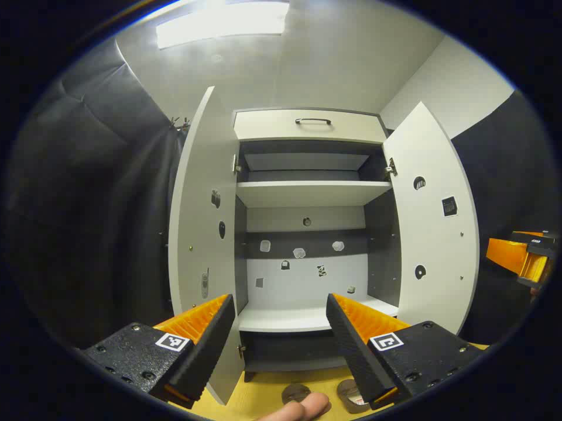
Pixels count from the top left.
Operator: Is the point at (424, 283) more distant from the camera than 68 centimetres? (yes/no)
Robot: No
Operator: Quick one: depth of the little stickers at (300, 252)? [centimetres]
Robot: ~68.2 centimetres
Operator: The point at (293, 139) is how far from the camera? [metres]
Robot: ~0.536 metres
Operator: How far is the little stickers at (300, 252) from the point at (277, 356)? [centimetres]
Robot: ~45.1 centimetres
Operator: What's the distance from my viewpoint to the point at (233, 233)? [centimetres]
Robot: ~44.1 centimetres
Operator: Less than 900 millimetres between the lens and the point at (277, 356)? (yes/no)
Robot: Yes
